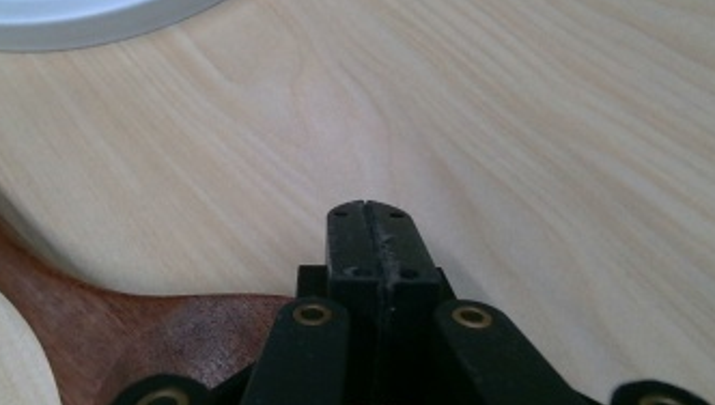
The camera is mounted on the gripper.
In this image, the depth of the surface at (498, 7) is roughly 165 mm.
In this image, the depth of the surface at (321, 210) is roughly 131 mm.
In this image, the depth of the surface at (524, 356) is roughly 63 mm.
